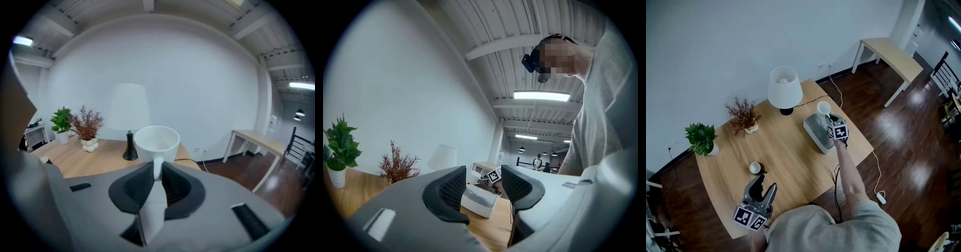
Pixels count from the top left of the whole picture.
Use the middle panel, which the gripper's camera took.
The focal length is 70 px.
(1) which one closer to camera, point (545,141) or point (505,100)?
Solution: point (505,100)
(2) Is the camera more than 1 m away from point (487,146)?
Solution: Yep
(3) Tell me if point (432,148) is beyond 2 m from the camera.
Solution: Nope
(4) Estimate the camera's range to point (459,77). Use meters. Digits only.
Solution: 1.31
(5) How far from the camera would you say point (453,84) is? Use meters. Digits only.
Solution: 1.23
